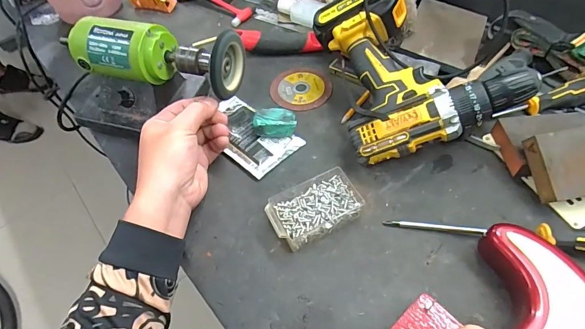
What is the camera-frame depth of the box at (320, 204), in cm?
38.6
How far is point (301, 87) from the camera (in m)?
0.517
